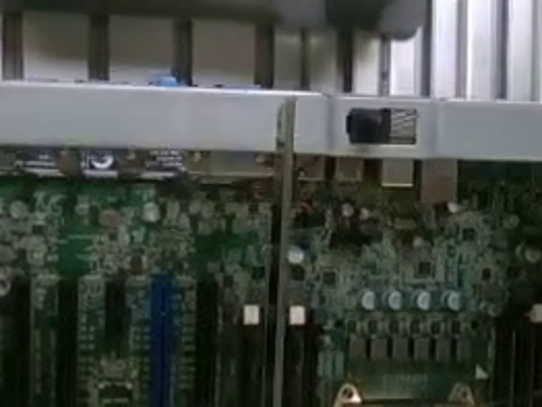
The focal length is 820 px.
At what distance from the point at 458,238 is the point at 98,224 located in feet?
0.552

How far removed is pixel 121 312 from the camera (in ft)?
1.174

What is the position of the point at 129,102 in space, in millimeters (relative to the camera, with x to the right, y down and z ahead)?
(-37, -26, 212)

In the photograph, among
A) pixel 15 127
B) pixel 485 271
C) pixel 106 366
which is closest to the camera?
pixel 15 127

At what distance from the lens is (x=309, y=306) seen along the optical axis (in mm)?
376

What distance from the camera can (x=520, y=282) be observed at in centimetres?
39.8

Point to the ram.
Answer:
(278, 298)

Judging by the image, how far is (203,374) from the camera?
14.43 inches

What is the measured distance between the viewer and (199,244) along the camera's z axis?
368 mm

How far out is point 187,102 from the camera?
215mm

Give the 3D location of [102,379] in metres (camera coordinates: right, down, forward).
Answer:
(-0.076, 0.079, 0.358)

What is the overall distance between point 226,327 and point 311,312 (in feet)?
0.129

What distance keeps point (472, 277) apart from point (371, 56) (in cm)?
11.7

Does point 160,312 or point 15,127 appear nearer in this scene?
point 15,127

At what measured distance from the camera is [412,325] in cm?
38.8

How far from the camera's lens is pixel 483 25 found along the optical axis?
16.53 inches

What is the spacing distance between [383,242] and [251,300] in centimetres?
6.8

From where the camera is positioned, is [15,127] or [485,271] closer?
[15,127]
